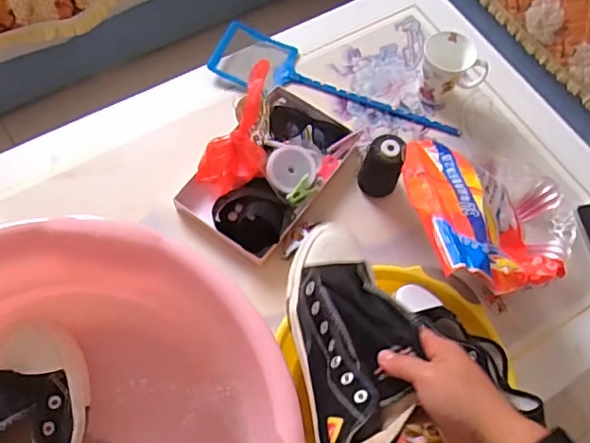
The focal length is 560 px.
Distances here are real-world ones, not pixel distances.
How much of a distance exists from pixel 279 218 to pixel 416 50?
45.0 cm

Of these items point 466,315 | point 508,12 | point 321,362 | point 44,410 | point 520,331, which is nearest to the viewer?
point 44,410

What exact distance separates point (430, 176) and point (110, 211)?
0.51 meters

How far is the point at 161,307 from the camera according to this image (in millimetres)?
501

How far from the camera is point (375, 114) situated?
1.03m

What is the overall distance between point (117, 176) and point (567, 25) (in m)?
1.06

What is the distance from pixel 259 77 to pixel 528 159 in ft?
1.60

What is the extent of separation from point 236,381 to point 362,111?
0.66 metres

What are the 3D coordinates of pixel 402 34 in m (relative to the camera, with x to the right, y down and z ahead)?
(0.209, -0.365, 1.107)

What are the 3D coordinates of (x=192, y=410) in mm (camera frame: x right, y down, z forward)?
(-92, 169, 501)

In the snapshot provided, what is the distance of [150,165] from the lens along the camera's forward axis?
952mm

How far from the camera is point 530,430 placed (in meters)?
0.42

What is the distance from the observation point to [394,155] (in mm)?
865

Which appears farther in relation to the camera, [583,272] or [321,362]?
[583,272]

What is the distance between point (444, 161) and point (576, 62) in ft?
2.40

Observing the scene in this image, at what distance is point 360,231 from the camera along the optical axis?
96.0 centimetres

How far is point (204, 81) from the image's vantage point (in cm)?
102.4

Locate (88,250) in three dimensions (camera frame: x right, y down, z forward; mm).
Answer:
(-180, 25, 482)

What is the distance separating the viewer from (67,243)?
1.569 feet

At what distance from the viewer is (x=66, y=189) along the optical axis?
0.91m

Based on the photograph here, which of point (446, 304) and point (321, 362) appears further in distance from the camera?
point (446, 304)

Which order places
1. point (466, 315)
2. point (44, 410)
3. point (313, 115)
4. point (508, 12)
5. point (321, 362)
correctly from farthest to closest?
point (508, 12) > point (313, 115) > point (466, 315) > point (321, 362) > point (44, 410)

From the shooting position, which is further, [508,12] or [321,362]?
[508,12]
